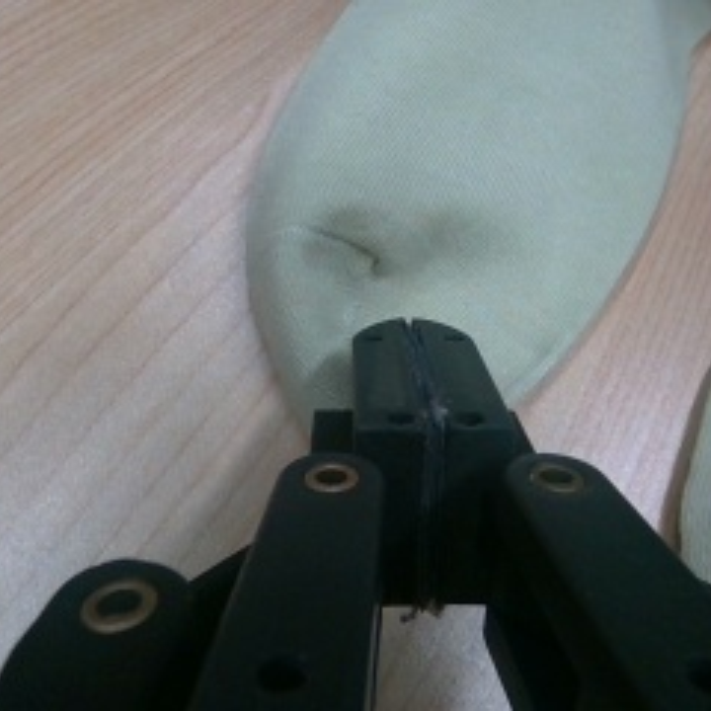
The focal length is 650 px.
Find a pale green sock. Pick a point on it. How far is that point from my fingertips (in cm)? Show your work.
Where the fingertips would meet: pixel (401, 398), depth: about 11.4 cm
Pale green sock: pixel (469, 149), depth: about 11.7 cm
Forward = object depth - fingertip depth = 11.7 - 11.4 = 0.3 cm
Right of the fingertips: about 1.3 cm
Down from the fingertips: about -4.5 cm
Distance = sqrt(forward^2 + right^2 + down^2) = sqrt(0.3^2 + 1.3^2 + (-4.5)^2) = 4.7 cm
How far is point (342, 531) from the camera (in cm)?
6.2
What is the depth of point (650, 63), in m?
0.14
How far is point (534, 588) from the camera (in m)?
0.06
